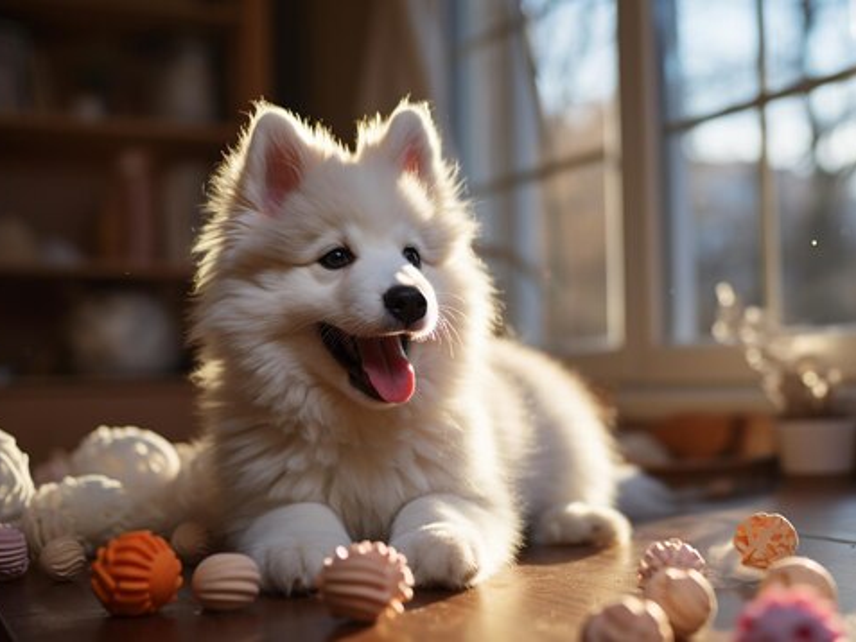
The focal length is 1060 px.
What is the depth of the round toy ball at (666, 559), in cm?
100.8
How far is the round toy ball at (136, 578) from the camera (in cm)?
93.6
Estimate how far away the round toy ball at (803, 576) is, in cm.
83.7
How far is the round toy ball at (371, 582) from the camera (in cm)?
86.8
